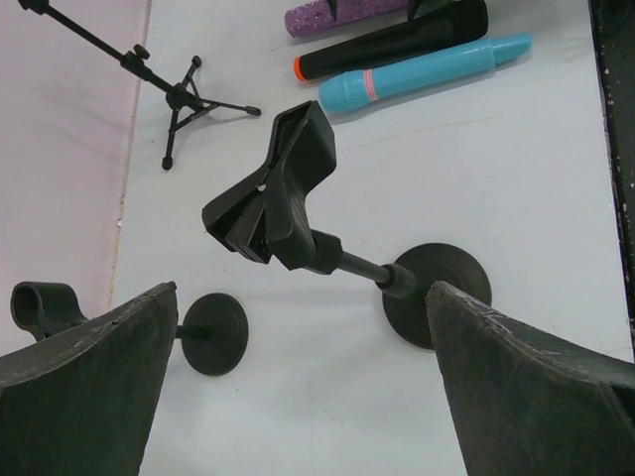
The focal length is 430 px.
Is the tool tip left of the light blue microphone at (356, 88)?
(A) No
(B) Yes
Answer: (B)
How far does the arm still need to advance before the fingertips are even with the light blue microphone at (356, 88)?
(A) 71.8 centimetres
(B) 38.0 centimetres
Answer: (B)
